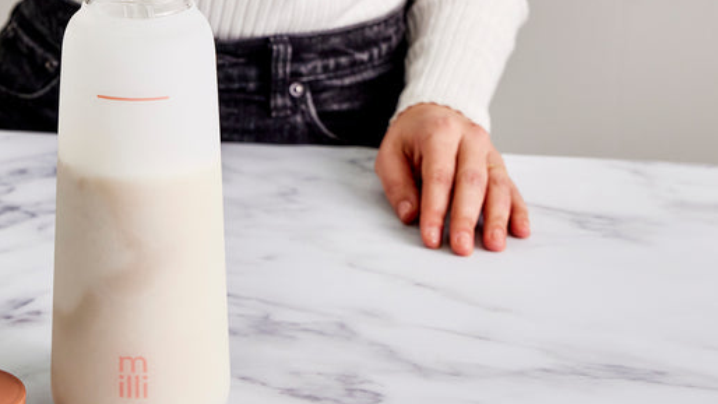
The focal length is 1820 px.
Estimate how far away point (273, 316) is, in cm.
100.2
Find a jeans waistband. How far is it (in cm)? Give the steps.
Pixel: (257, 52)
Endpoints: (28, 18), (394, 58)
Apparent span = √((394 − 28)² + (58 − 18)²) = 368 px
Actual span ≈ 27.4 cm
Depth = focal length × actual span / apparent span = 1820 × 27.4 / 368 = 135.5 cm
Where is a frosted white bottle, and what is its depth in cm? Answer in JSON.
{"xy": [138, 215], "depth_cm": 86.8}
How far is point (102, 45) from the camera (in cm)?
85.5
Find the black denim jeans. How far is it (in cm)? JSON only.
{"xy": [243, 67], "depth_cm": 134.7}
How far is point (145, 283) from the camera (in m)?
0.876
